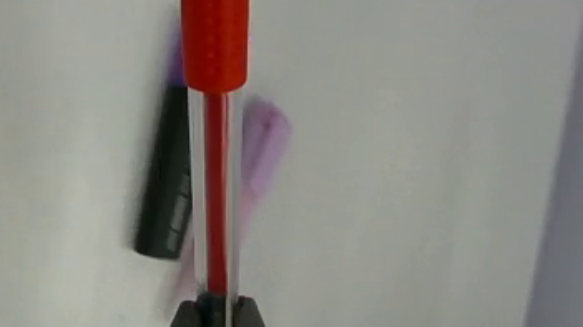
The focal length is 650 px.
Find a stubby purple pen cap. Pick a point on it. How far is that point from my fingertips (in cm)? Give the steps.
Where the fingertips would meet: at (216, 313), depth ≈ 14.9 cm
Stubby purple pen cap: at (268, 130), depth ≈ 31.1 cm
Forward = object depth − fingertip depth = 31.1 − 14.9 = 16.2 cm
Right of the fingertips ≈ 2.3 cm
Down from the fingertips ≈ -6.7 cm
Total distance = √(forward² + right² + down²) = √(16.2² + 2.3² + (-6.7)²) = 17.7 cm
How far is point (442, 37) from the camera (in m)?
0.464
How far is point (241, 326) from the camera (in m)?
0.123
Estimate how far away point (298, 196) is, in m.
0.364
